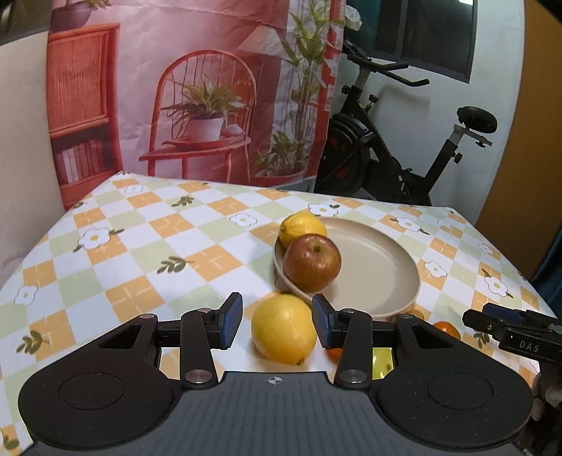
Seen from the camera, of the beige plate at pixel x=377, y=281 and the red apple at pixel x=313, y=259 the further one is the beige plate.
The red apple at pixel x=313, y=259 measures 59 mm across.
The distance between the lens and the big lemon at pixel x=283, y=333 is 197 mm.
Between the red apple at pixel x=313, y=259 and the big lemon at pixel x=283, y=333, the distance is 91 mm.
